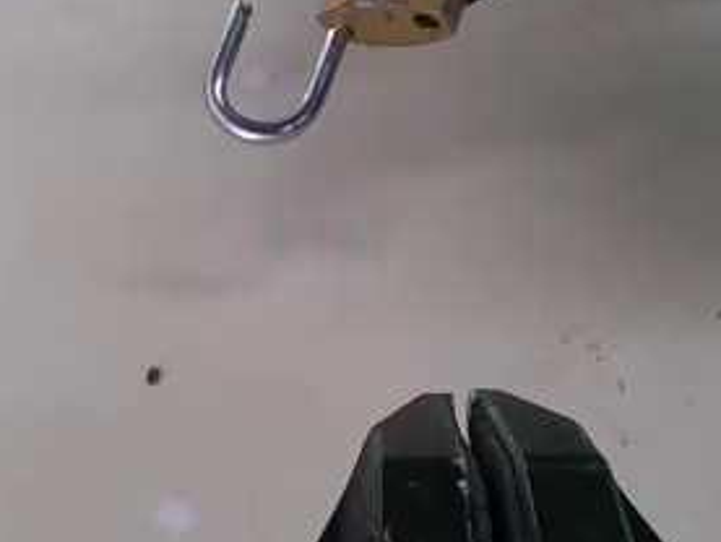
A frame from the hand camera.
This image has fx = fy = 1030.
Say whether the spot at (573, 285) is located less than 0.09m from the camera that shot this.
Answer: Nope
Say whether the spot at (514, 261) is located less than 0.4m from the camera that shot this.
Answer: Yep
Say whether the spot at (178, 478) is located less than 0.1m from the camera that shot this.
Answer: Nope
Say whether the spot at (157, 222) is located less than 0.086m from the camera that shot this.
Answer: Nope
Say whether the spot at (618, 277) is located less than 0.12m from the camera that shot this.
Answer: Nope
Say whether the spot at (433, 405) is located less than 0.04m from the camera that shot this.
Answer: Nope
